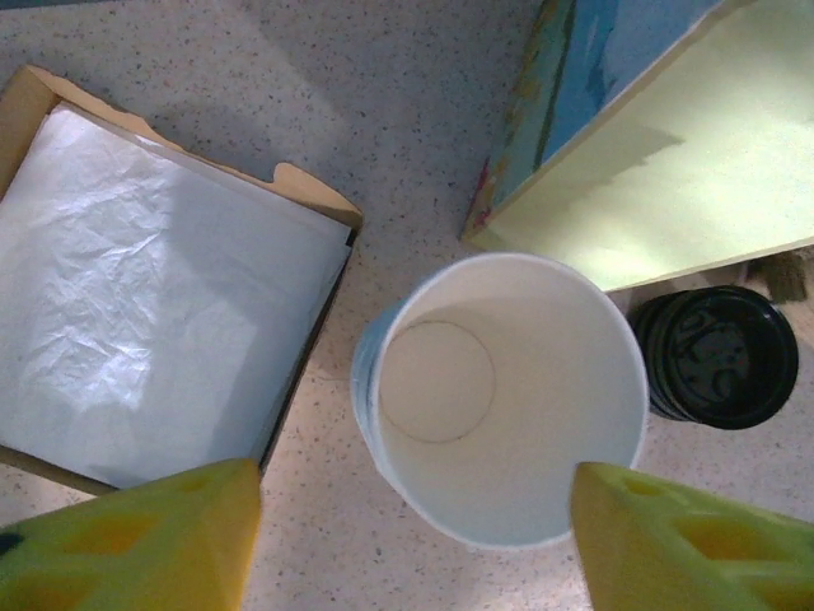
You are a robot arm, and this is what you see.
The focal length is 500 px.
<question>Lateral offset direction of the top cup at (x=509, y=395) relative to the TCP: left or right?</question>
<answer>right</answer>
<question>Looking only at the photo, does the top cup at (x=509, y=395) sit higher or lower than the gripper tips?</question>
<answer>higher</answer>
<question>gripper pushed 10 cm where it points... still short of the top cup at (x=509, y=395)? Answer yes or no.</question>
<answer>yes</answer>
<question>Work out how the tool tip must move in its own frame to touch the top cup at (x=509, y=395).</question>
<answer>4.6 cm right; 7.6 cm down; 12.9 cm forward</answer>
